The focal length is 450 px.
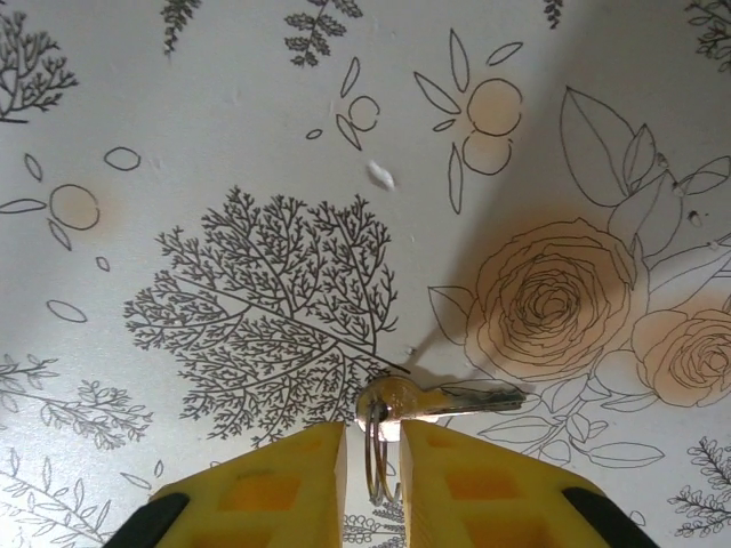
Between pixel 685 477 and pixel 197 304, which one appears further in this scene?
pixel 685 477

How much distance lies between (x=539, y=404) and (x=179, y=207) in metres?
0.092

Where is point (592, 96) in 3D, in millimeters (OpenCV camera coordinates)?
(42, -33, 83)

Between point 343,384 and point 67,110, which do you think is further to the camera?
point 343,384

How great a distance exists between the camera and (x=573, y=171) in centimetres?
8.8

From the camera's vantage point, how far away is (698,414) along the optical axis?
0.111 metres

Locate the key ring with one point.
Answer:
(374, 457)

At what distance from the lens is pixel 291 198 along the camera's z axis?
0.086 metres

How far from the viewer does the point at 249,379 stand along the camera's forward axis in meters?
0.099

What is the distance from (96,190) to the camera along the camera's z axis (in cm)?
8.4

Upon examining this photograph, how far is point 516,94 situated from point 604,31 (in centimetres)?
1.9

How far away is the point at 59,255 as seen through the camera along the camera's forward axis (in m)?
0.087

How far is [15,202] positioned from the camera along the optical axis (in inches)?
3.29

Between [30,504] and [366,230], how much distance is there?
0.347ft

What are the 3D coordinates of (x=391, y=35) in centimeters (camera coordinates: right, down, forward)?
(0.4, -4.2, 7.8)

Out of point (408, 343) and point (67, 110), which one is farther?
point (408, 343)

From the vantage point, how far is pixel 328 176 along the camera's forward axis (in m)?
0.085
